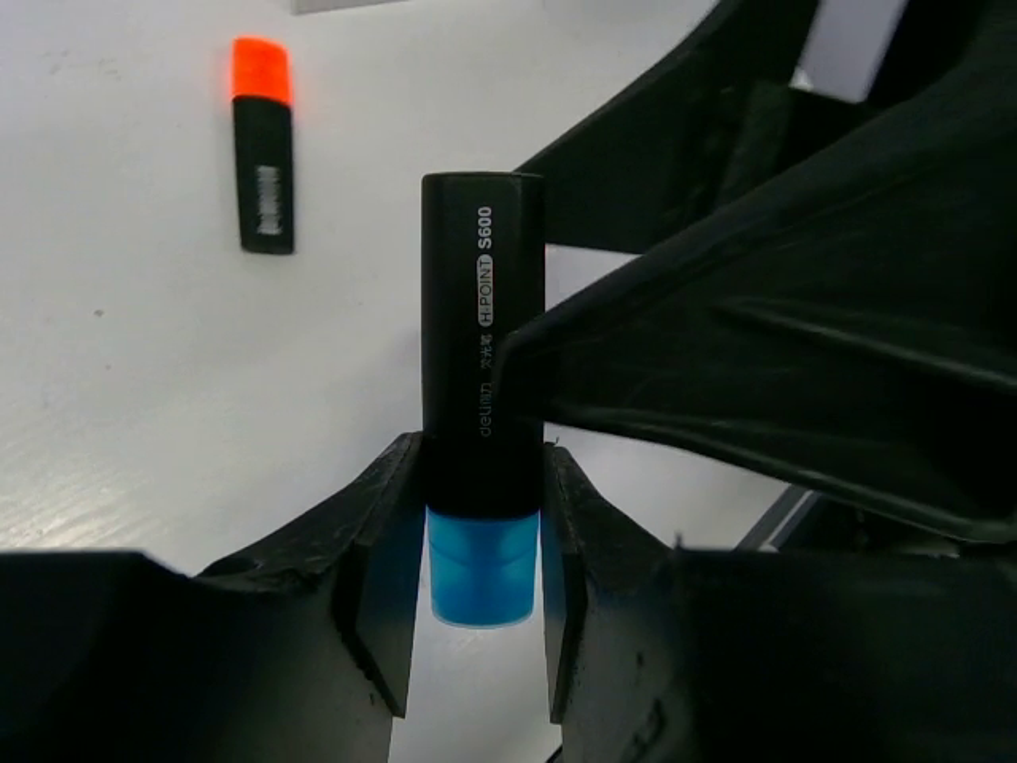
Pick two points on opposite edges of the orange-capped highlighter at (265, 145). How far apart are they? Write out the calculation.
Actual size ~ 2.4 cm
Endpoints: (235, 146), (290, 145)
Size in pixels = sqrt((290 - 235)**2 + (146 - 145)**2) = 55 px
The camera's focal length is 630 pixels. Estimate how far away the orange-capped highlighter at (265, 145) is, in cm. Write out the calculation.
Depth = focal length * actual size / size in pixels = 630 * 2.4 / 55 = 27.5 cm
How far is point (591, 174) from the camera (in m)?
0.167
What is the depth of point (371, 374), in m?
0.301
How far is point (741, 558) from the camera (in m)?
0.034
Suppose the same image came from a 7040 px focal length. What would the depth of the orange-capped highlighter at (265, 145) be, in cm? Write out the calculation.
Depth = focal length * actual size / size in pixels = 7040 * 2.4 / 55 = 307.2 cm
